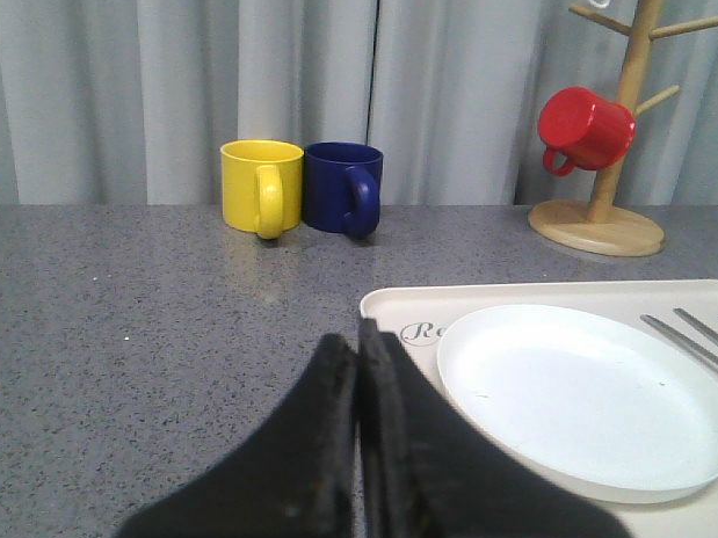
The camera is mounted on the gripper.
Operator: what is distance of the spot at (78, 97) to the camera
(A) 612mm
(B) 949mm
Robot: A
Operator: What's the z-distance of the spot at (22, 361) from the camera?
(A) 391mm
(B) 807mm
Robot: A
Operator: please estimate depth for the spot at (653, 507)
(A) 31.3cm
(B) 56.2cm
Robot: A
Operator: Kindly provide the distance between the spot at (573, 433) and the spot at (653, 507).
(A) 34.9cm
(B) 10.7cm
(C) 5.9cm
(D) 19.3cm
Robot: C
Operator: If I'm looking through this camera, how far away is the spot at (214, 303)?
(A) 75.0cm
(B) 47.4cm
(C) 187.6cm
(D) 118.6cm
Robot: B
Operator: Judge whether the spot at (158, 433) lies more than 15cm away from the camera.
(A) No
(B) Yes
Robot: B
